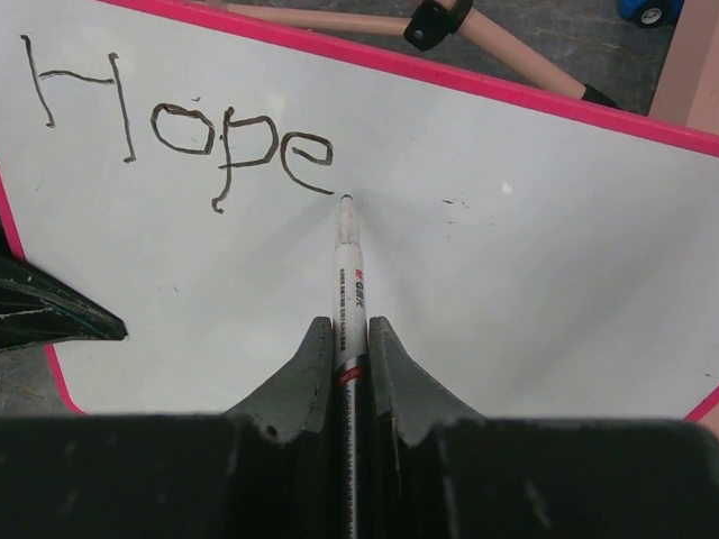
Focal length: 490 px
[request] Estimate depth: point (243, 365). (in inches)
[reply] Around 10.5 in
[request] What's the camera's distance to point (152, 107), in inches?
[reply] Around 7.2 in
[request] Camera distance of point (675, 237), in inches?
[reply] Around 7.3 in
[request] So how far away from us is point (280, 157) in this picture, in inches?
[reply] Around 7.4 in
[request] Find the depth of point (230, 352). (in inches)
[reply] Around 10.3 in
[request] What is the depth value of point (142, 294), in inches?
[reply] Around 9.7 in
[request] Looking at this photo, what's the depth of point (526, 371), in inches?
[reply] Around 9.3 in
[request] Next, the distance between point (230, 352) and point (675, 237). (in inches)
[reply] Around 8.4 in
